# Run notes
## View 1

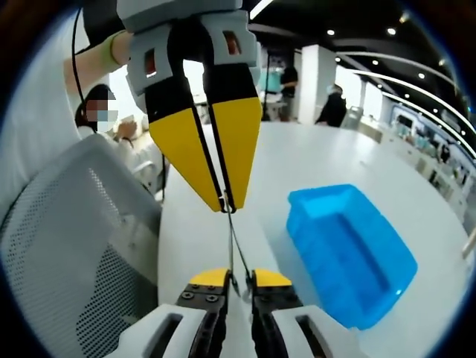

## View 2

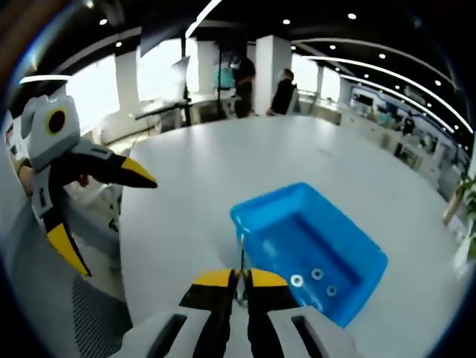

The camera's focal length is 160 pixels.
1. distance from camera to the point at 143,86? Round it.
260 cm
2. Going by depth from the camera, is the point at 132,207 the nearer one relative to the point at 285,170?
yes
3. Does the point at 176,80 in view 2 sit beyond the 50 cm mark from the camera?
yes
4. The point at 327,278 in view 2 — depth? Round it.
15 cm
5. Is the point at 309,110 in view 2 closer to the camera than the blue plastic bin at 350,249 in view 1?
no
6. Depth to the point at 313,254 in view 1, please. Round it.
14 cm
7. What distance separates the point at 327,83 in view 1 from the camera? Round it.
271 cm
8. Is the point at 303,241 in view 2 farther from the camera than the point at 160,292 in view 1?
yes
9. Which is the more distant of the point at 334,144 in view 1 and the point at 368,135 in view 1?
the point at 368,135 in view 1
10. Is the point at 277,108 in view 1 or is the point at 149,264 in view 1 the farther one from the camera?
the point at 277,108 in view 1
